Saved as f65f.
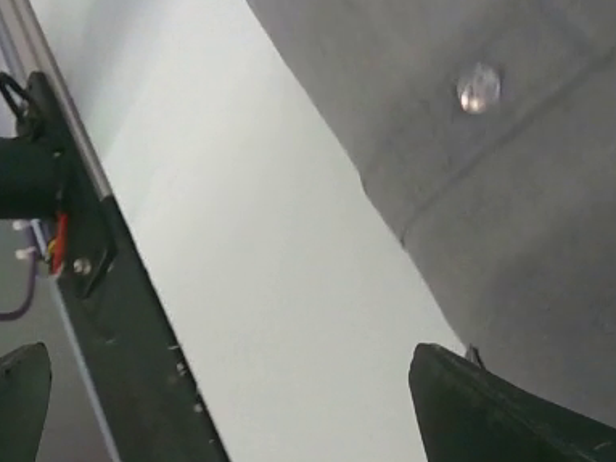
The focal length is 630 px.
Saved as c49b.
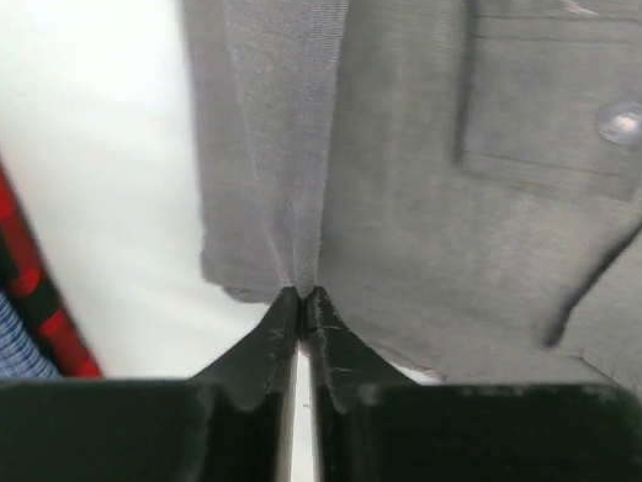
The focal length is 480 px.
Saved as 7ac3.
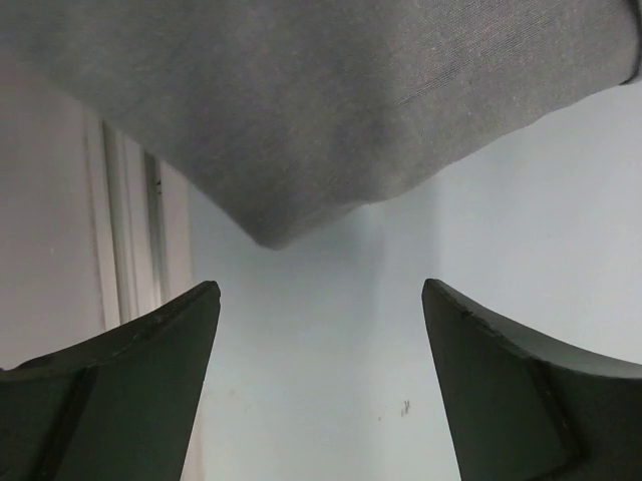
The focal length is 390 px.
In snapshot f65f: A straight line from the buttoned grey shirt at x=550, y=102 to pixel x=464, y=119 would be 2.7 cm long.
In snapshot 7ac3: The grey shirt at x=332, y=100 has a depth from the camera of 11.6 cm.
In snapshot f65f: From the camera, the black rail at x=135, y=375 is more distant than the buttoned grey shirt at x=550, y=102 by 23.8 cm.
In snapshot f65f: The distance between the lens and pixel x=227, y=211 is 35.1 cm.
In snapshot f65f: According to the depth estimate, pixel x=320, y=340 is 30.3 cm from the camera.
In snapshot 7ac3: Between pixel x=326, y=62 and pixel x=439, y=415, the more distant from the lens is pixel x=439, y=415.
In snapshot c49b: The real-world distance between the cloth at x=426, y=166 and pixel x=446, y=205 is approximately 1.7 cm.
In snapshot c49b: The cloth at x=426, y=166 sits 17.3 cm from the camera.
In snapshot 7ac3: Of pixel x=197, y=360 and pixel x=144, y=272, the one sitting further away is pixel x=144, y=272.
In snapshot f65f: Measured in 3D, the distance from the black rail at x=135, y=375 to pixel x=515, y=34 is 33.6 cm.
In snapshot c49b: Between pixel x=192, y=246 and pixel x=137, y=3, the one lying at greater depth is pixel x=192, y=246.
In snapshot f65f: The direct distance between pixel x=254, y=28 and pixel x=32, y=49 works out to 30.8 cm.
